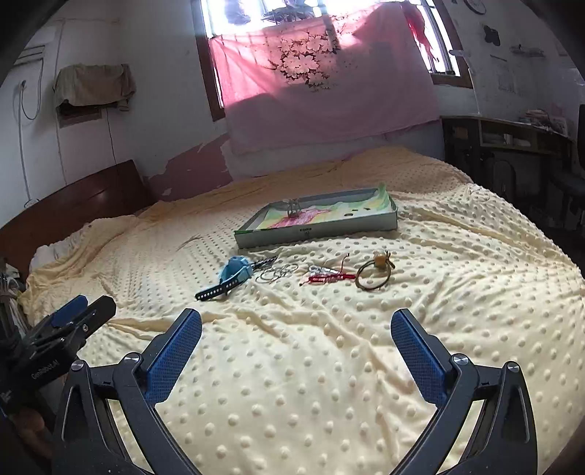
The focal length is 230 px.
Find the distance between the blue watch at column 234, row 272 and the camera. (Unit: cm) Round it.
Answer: About 39cm.
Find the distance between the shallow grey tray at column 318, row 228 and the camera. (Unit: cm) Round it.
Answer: About 43cm.
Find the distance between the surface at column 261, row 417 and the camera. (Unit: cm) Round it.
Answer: About 15cm.
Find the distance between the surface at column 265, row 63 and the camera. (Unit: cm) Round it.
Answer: About 106cm.
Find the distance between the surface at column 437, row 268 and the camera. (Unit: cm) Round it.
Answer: About 26cm.
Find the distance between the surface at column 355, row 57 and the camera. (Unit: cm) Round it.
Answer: About 94cm.
